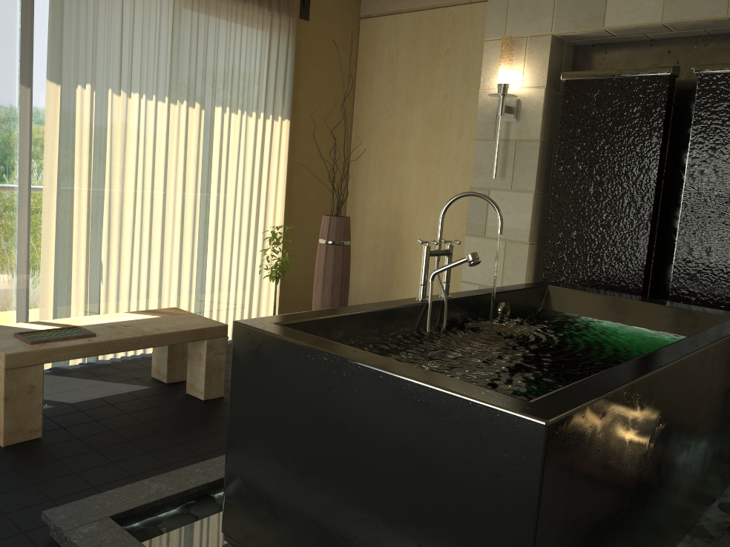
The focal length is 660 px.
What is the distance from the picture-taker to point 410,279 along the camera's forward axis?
198 inches

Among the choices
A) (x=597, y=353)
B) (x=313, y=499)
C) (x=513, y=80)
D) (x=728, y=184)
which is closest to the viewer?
(x=313, y=499)

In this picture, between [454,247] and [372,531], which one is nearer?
[372,531]

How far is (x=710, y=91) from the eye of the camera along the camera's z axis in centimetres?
330

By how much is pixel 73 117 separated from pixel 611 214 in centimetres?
304

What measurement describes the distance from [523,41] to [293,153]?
1.86m

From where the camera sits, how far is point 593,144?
3.71 m

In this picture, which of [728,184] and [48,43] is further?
[48,43]

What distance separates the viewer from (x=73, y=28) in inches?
141

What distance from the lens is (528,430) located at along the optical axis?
139 cm

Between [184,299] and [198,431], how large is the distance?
1.44 meters

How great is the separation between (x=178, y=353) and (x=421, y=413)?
2.46 meters

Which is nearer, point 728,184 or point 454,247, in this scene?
point 728,184

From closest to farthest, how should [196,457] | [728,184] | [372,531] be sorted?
[372,531] < [196,457] < [728,184]

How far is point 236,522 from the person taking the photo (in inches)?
82.6

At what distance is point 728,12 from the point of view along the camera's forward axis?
126 inches

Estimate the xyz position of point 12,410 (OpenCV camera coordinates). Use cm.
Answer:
(-147, 57, 276)

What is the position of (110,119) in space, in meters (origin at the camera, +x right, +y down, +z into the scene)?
(-1.48, -0.90, 3.81)

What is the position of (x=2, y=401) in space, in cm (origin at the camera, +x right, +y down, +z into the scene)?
(-150, 53, 273)

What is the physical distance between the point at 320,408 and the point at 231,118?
3063mm

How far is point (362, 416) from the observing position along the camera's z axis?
1.71 meters

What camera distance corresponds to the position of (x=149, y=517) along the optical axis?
2.27 m

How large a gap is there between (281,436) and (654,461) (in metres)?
1.11
